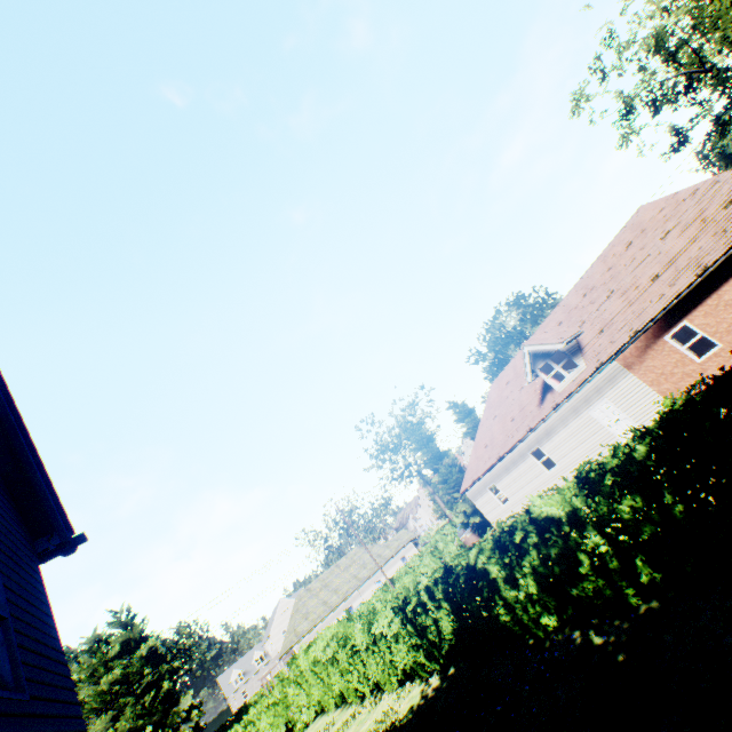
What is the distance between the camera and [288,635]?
153 ft

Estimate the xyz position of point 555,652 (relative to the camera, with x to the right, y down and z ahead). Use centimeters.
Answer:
(375, 568, 725)

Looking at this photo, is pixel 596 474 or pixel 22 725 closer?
pixel 22 725

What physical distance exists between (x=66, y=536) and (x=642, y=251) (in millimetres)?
23449

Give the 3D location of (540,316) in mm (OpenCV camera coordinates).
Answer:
(15265, -4354, 32031)

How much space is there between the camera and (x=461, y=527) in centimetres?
3033

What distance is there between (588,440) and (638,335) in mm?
6441

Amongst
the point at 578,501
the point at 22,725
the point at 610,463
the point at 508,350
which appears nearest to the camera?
the point at 22,725

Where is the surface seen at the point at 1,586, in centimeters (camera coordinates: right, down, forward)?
(-384, 232, 386)

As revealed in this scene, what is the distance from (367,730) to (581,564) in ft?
33.4

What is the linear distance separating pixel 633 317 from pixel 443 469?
1843 cm

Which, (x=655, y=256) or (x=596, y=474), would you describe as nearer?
(x=596, y=474)

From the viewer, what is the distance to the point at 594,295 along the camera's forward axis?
2034cm

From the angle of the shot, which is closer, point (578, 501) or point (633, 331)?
point (578, 501)

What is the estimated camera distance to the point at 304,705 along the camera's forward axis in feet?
66.0

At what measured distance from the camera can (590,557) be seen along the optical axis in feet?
21.8

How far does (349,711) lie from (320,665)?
6.67 ft

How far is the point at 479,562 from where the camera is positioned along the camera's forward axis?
8539mm

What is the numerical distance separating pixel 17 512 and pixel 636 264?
23.4 meters

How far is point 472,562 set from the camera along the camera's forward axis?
885cm

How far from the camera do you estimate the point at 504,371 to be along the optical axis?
27.8 meters

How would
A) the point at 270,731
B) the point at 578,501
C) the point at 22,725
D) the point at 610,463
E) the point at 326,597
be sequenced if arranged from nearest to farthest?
the point at 22,725, the point at 610,463, the point at 578,501, the point at 270,731, the point at 326,597

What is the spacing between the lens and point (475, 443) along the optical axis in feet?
93.3
